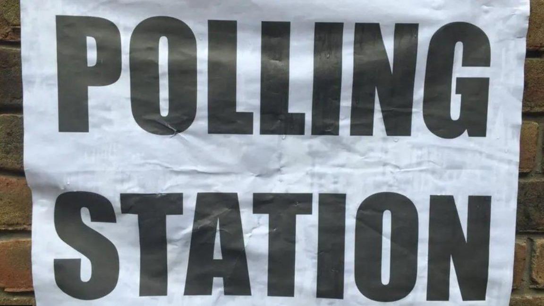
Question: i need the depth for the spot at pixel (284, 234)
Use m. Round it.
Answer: ~0.98 m

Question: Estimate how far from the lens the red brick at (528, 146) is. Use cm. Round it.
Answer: ~99 cm

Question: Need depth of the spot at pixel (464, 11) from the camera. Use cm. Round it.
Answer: ~96 cm

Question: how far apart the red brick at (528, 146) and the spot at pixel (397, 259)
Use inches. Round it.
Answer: ~9 in

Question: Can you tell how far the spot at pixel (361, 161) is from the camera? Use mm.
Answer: ~969 mm

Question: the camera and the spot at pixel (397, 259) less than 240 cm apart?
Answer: Yep

